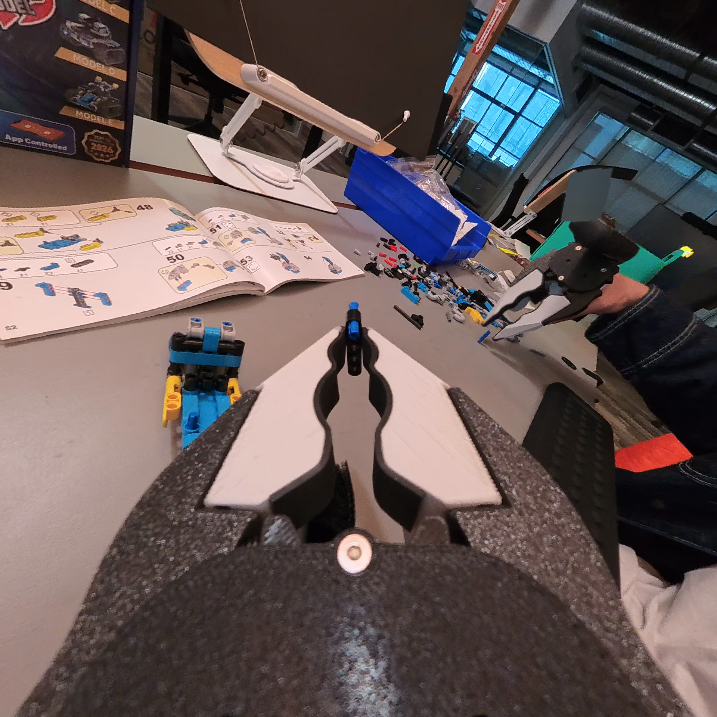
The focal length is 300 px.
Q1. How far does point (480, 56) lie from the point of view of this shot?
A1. About 3.39 meters from the camera.

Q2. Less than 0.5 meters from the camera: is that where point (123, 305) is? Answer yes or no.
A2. yes

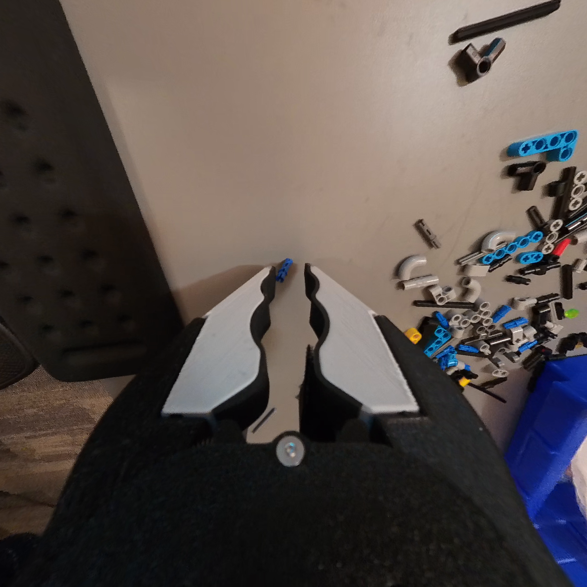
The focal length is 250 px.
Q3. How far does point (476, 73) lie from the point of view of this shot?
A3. About 0.12 meters from the camera.

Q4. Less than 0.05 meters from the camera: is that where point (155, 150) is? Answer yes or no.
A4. no

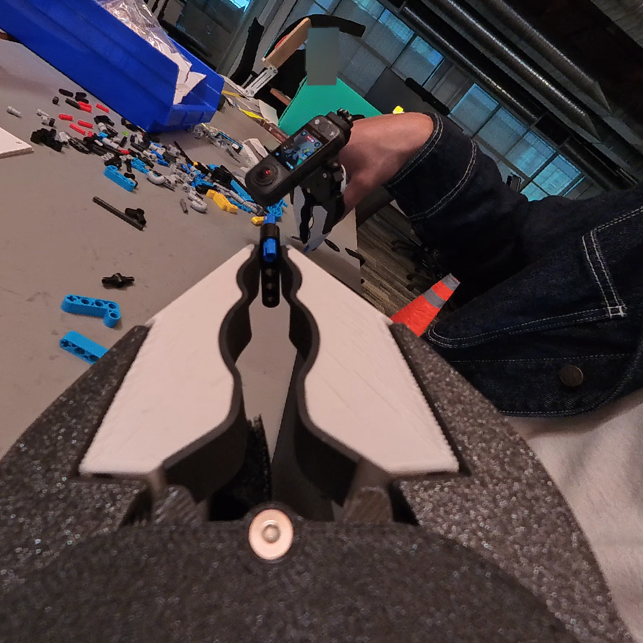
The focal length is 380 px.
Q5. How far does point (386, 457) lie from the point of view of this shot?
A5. About 0.07 meters from the camera.

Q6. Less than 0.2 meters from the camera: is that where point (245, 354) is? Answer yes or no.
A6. no

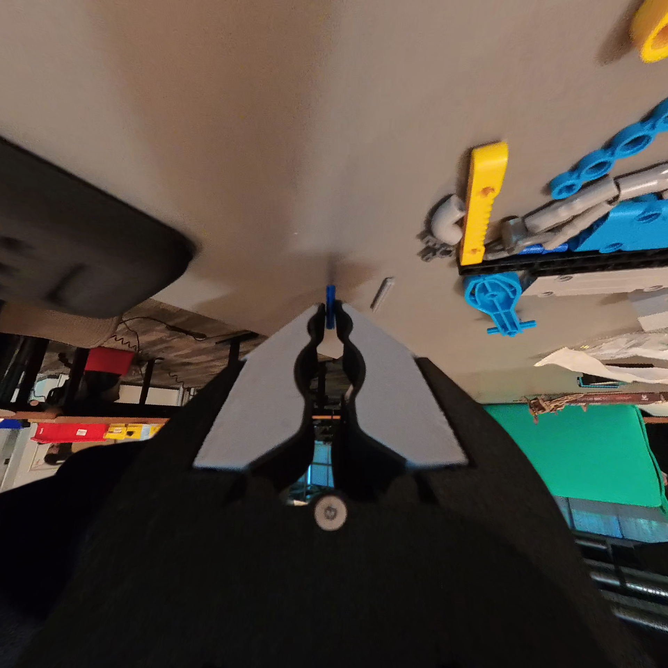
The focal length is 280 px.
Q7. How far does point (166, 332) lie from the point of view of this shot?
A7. About 2.38 meters from the camera.

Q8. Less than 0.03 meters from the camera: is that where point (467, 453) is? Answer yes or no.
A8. no

